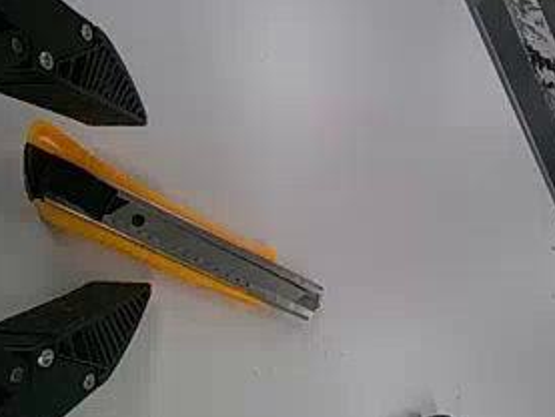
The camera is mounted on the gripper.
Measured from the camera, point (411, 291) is 27.9 centimetres away.
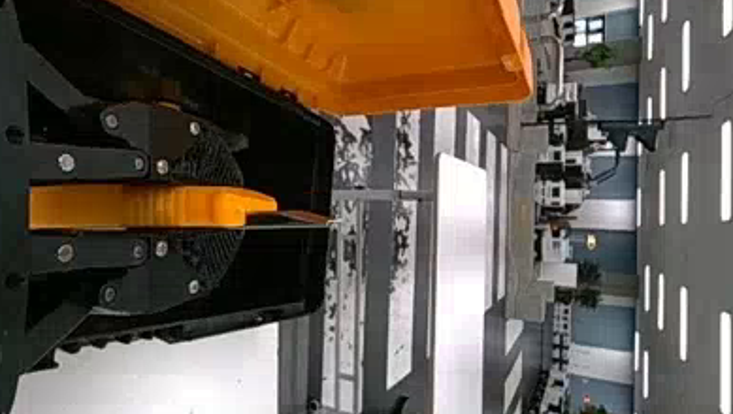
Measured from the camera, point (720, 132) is 536.6 centimetres away.
